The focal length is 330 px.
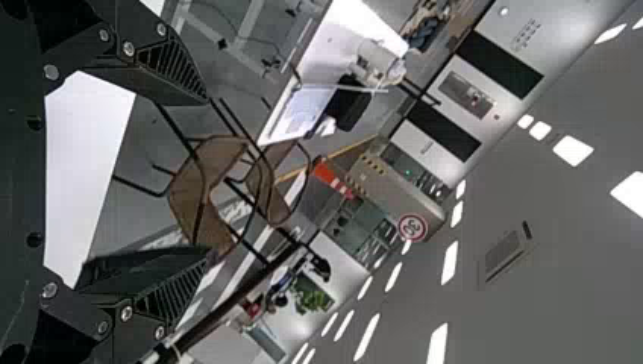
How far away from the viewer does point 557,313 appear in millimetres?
2460

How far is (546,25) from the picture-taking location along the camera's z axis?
8.227 m

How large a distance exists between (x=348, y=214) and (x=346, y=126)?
389.19 inches

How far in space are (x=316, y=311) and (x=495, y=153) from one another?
653.8 cm

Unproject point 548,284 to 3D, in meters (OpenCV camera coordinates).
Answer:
(1.956, 0.898, 2.811)

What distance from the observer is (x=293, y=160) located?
4.948 m

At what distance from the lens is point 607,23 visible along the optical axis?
305.37 inches

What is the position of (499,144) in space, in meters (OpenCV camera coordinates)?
(4.913, -0.994, 9.025)

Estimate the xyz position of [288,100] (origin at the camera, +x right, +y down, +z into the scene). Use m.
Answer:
(-0.116, -0.280, 1.150)

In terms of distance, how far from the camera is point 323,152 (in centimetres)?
561.3

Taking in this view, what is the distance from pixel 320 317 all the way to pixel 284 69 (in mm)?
8462

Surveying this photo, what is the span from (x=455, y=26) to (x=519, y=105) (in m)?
4.198

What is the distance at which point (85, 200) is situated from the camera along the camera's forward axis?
611mm

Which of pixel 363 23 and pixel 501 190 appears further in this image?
pixel 501 190

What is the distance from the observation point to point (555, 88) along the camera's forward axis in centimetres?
796.6

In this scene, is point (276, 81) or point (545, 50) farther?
point (545, 50)

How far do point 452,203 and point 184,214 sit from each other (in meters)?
8.240

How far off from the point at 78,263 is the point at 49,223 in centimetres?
17.8

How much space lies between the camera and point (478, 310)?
3524 mm

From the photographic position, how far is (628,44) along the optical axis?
18.654ft

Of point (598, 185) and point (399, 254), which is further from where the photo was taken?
point (399, 254)

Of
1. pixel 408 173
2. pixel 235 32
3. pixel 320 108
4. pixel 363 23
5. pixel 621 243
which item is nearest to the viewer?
pixel 363 23

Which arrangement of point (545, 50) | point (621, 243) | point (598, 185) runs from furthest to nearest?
point (545, 50)
point (598, 185)
point (621, 243)
